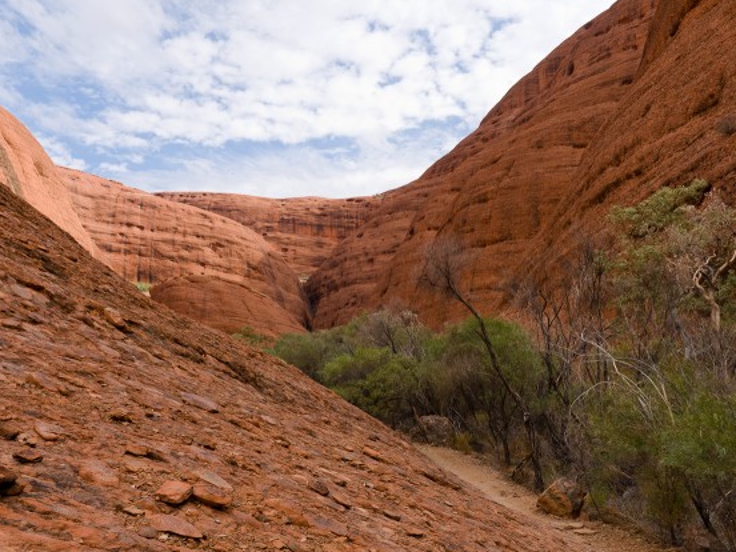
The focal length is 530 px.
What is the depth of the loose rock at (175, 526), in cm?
258.0
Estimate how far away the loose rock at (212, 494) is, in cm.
302.1
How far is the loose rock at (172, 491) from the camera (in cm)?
287.1
